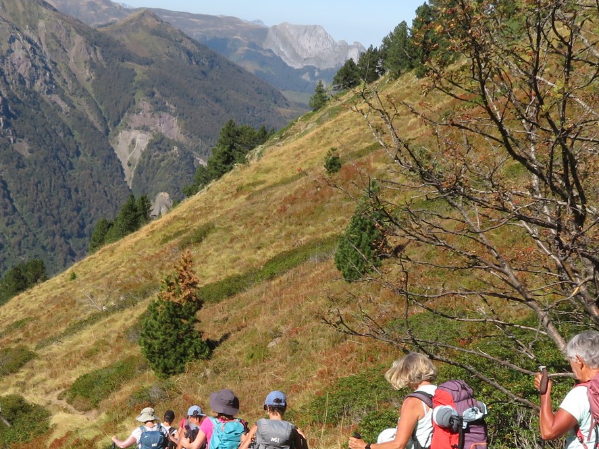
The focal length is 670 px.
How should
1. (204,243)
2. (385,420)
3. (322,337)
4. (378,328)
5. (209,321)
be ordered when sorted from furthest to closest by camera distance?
1. (204,243)
2. (209,321)
3. (322,337)
4. (385,420)
5. (378,328)

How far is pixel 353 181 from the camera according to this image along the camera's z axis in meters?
29.9

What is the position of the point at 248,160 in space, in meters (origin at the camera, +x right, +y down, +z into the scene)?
(-5.61, -6.12, 69.11)

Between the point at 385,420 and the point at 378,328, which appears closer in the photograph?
the point at 378,328

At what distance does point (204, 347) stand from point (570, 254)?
62.2 feet

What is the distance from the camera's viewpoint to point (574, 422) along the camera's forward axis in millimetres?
4788

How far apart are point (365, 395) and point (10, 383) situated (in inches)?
943

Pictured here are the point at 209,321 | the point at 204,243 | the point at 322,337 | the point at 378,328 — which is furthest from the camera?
the point at 204,243

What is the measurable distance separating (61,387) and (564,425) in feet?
92.1

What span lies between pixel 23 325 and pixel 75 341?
8.26 m

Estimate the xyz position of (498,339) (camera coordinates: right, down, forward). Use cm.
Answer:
(368, 230, 1375)

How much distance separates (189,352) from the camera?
25.1 metres

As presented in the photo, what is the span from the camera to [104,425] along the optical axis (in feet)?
76.9

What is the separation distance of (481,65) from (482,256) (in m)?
2.25

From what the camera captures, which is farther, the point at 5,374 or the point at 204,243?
the point at 204,243

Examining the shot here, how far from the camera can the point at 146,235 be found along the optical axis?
5005 centimetres

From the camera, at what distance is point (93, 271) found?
46715mm

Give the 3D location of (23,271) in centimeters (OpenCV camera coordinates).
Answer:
(-3231, 545, 7378)

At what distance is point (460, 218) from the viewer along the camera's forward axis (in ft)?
24.2

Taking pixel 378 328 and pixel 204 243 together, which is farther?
pixel 204 243

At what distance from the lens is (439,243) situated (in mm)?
6832

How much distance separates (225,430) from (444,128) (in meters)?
4.21

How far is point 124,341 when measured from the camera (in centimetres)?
3138
